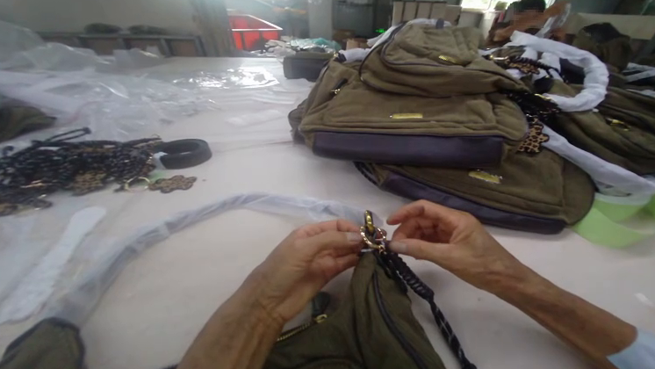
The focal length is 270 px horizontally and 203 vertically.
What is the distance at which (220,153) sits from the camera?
1.929 feet

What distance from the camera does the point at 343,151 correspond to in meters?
0.39

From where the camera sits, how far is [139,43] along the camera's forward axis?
2.00 m

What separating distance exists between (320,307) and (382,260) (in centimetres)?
8.7

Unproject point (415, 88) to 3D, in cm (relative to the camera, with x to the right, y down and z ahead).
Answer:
(12.5, -18.2, 35.6)

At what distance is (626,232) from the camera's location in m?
0.34

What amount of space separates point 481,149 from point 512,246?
6.79 inches

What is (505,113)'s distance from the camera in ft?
1.10

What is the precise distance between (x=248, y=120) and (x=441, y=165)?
0.54 metres

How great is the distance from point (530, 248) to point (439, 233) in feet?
0.54

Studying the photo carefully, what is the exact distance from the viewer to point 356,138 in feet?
1.22

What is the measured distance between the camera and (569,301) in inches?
8.64

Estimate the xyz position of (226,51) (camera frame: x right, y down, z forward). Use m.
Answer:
(-0.870, -1.505, 2.248)

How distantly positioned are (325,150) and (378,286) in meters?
0.23

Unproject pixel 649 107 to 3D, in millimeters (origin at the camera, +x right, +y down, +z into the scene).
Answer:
(488, -147, 332)

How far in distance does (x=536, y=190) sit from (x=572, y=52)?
357 millimetres

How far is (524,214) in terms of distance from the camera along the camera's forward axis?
35.2 cm

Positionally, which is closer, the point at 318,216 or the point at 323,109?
the point at 318,216

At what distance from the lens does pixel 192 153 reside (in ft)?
1.84
